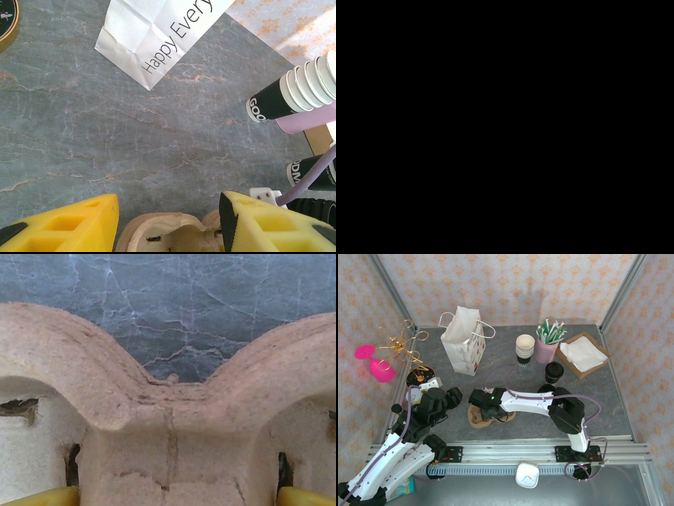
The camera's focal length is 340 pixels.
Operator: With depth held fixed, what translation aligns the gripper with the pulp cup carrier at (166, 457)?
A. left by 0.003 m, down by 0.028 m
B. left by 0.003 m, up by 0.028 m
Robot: B. left by 0.003 m, up by 0.028 m
